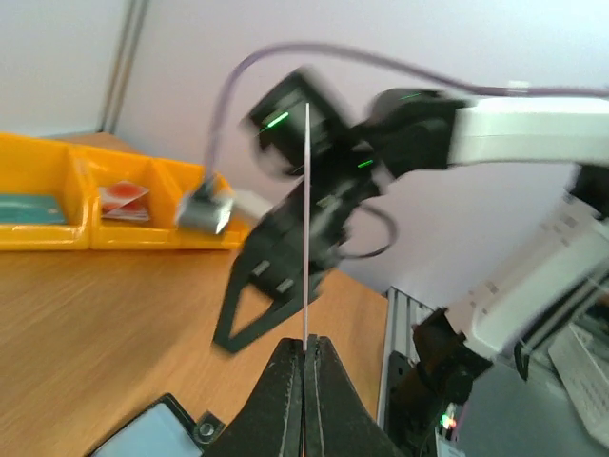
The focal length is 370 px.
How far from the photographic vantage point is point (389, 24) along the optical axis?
0.64m

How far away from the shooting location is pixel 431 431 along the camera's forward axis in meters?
0.48

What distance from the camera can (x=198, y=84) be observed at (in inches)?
29.79

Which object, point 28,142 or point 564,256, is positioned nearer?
point 564,256

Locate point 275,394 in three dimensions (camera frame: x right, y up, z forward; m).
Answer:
(-0.005, -0.030, 0.065)

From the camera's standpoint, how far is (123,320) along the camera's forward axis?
0.43 meters

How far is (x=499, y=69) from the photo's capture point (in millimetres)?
616

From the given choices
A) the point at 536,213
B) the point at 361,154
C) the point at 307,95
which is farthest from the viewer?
the point at 536,213

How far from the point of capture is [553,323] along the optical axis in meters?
0.71

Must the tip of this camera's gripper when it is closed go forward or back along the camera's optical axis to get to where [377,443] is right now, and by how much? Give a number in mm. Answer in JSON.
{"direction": "back", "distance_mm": 43}

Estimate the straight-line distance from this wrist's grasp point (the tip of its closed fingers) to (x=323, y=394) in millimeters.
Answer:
30

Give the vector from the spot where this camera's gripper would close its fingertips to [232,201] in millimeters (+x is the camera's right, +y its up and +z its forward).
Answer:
(-55, 53, 200)

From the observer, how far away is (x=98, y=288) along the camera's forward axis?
45.0 centimetres

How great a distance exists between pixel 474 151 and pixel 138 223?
484 millimetres

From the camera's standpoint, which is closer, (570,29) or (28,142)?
(28,142)

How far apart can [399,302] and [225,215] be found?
0.56 metres

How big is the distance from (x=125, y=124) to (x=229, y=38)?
0.31m

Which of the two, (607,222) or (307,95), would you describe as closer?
(307,95)

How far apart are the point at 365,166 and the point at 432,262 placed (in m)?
0.50

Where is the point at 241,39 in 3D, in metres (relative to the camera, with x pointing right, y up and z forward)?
(-0.115, 0.356, 0.707)

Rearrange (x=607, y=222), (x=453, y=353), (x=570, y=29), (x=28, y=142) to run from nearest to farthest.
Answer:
(x=607, y=222)
(x=453, y=353)
(x=28, y=142)
(x=570, y=29)

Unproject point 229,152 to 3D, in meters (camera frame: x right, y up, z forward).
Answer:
(-0.151, 0.153, 0.784)

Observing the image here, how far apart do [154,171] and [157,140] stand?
0.25 meters

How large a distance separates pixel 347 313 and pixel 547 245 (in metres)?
0.34

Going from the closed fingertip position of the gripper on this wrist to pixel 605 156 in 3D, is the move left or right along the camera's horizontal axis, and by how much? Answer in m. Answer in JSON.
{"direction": "right", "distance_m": 0.264}

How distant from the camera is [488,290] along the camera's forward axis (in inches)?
16.79

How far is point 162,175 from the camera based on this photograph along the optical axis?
1.933 ft
